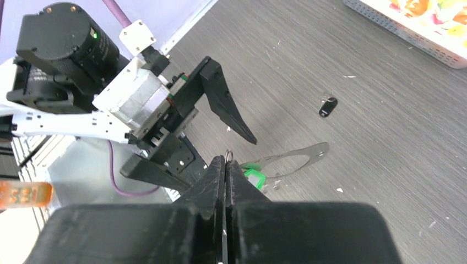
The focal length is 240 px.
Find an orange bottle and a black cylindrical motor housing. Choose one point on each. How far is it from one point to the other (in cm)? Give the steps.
Orange bottle: at (21, 194), depth: about 67.3 cm
Black cylindrical motor housing: at (65, 45), depth: about 19.7 cm
Gap across the image: about 52.1 cm
Depth gap = 67.3 - 19.7 = 47.6 cm
Distance = sqrt(gap across the image^2 + depth gap^2) = sqrt(52.1^2 + 47.6^2) = 70.6 cm
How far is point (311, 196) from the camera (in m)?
0.49
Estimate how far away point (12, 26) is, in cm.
52.3
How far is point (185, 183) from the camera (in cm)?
27.3
